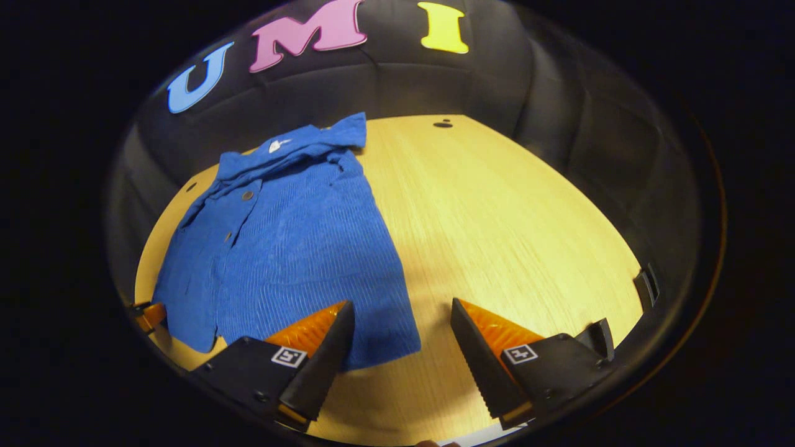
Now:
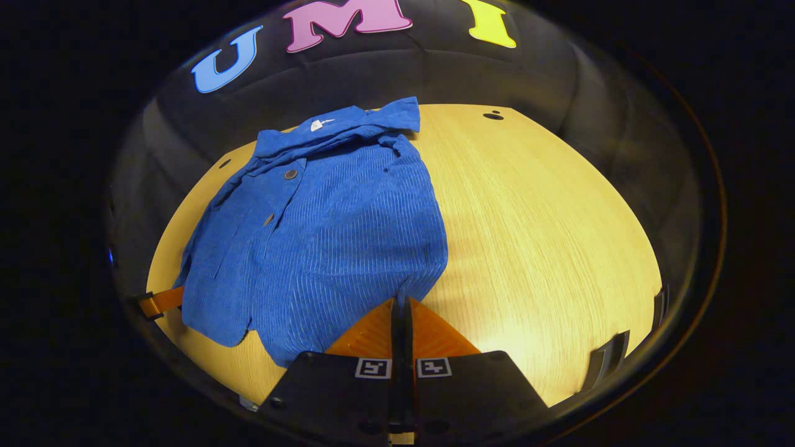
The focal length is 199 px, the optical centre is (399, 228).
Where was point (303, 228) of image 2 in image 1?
[257, 243]
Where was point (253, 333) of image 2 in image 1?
[221, 338]
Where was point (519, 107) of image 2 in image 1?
[471, 113]
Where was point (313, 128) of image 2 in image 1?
[271, 149]
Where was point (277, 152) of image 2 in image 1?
[237, 175]
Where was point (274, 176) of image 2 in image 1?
[233, 198]
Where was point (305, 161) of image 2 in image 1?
[261, 182]
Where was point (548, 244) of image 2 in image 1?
[489, 241]
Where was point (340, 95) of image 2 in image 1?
[296, 114]
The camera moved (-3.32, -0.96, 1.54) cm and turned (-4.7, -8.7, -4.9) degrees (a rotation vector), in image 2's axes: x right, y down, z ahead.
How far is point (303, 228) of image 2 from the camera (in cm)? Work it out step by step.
Same point in image 1: (257, 243)
Lens distortion: too large to triangulate
Depth by eye ≈ 21.0 cm
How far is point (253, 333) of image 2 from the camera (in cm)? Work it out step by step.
Same point in image 1: (221, 338)
Lens distortion: too large to triangulate
Depth by eye ≈ 13.4 cm
